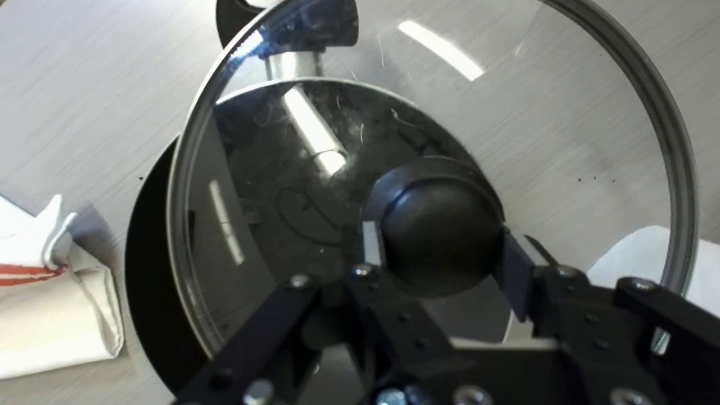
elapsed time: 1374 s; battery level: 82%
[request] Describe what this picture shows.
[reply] A black gripper holds a clear lid by its black knob over a dark pan on a light grey surface, with white cloth nearby.
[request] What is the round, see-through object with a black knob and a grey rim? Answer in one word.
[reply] Lid
[request] Estimate the camera's range to the lid at [269, 169]. In cm, please. Tell me briefly.
[reply] Around 19.7 centimetres.
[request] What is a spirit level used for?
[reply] Checking whether a surface is level
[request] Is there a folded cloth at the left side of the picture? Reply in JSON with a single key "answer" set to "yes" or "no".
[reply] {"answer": "yes"}
[request] depth check: point [210, 183] beyond point [378, 264]? Return a boolean.
[reply] true
[request] Looking at this photo, would you say point [515, 284] is nearer to the camera than the pot at [154, 269]? Return a boolean.
[reply] true
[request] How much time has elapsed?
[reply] The elapsed time is 1374 s.
